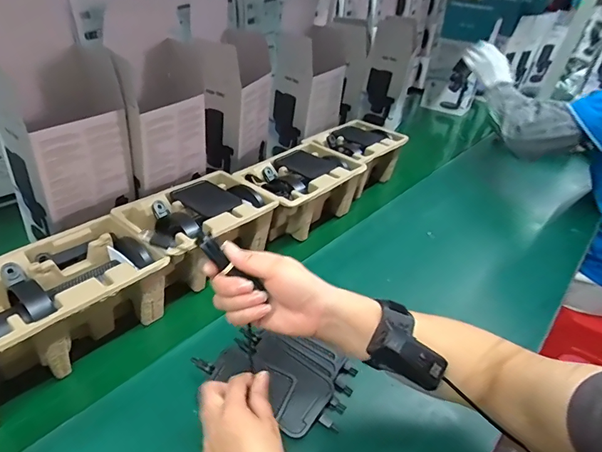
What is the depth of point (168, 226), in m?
0.610
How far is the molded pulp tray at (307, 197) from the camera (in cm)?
79.0
